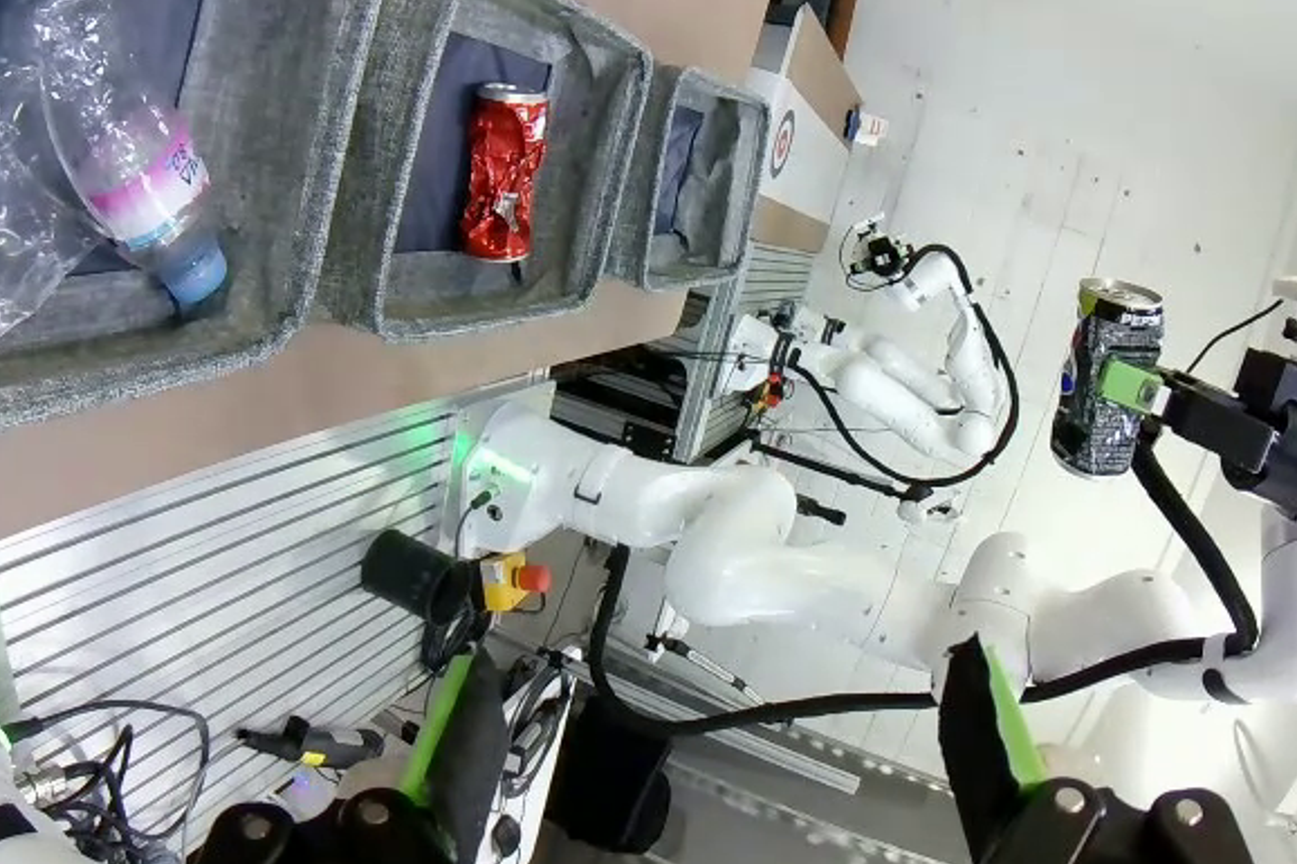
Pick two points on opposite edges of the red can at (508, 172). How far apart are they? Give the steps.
Actual size ≈ 4.4 cm
Edges: (472, 170), (533, 175)
Apparent size = √((533 - 472)² + (175 - 170)²) = 61 px
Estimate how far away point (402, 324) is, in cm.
44.7
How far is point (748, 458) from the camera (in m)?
2.525
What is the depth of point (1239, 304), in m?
2.930
